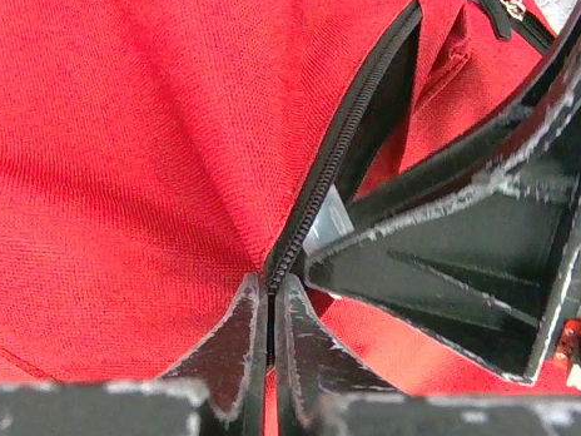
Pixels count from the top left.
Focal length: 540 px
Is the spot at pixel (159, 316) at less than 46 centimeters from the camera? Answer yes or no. Yes.
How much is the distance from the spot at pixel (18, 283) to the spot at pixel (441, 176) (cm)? 14.5
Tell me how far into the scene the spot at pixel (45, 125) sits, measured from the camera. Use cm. 20.1
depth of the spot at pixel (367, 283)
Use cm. 18.4
